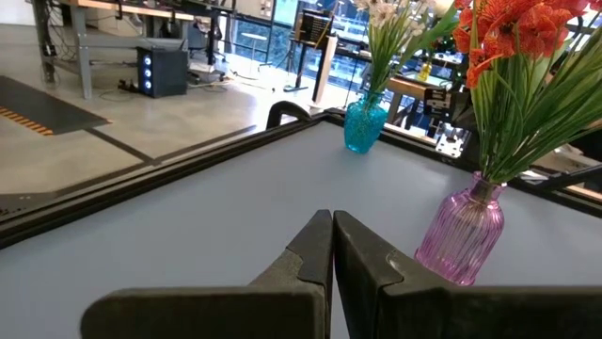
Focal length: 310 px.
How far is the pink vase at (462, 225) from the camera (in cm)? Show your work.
True size ≈ 5.9 cm
Edges: (438, 212), (495, 243)
Apparent size = √((495 − 438)² + (243 − 212)²) = 65 px
Depth = focal length × true size / apparent size = 310 × 5.9 / 65 = 28.1 cm
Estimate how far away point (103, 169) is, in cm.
184.6
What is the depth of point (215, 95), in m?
3.772
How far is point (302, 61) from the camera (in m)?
4.663
